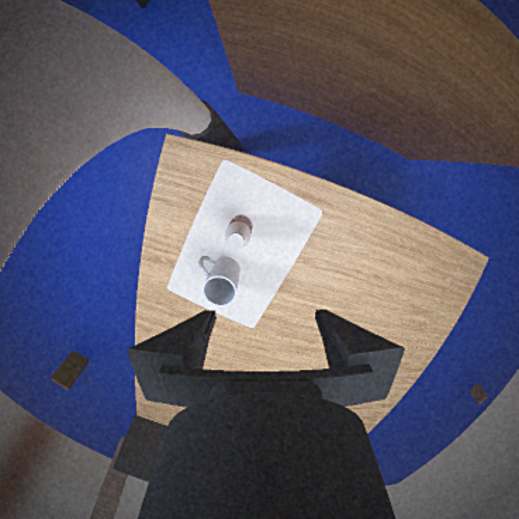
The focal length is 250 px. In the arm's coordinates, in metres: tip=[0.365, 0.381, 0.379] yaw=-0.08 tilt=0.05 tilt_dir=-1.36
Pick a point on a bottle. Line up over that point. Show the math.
Bottle: at (238, 231)
Spot straight below the gripper: (262, 211)
Gap right in the image ≈ -0.046 m
Gap up in the image ≈ -0.018 m
Image right, in the arm's axes = (cos(yaw), sin(yaw)) = (cos(-0.08), sin(-0.08)) = (0.997, -0.080)
Image up, in the arm's axes = (-sin(yaw), cos(yaw)) = (0.080, 0.997)
Move = gap right × image right + gap up × image up = -0.046 × (0.997, -0.080) + (-0.018) × (0.080, 0.997) = (-0.047, -0.014) m
Target = tip + move = (0.365, 0.381) + (-0.047, -0.014) = (0.318, 0.367) m
Distance to move = √((-0.047)² + (-0.014)²) = 0.049 m
Lined up to begin with (within 0.02 m)? 0.049 ≥ 0.02, so no
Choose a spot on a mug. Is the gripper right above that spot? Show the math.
Mug: at (220, 286)
Spot straight below the gripper: (262, 211)
Gap right in the image ≈ -0.104 m
Gap up in the image ≈ -0.173 m
Image right, in the arm's axes = (cos(yaw), sin(yaw)) = (cos(-0.08), sin(-0.08)) = (0.997, -0.080)
Image up, in the arm's axes = (-sin(yaw), cos(yaw)) = (0.080, 0.997)
Move = gap right × image right + gap up × image up = -0.104 × (0.997, -0.080) + (-0.173) × (0.080, 0.997) = (-0.118, -0.164) m
Target = tip + move = (0.365, 0.381) + (-0.118, -0.164) = (0.247, 0.217) m
Distance to move = √((-0.118)² + (-0.164)²) = 0.202 m
Lined up (within 0.02 m)? 0.202 ≥ 0.02, so no
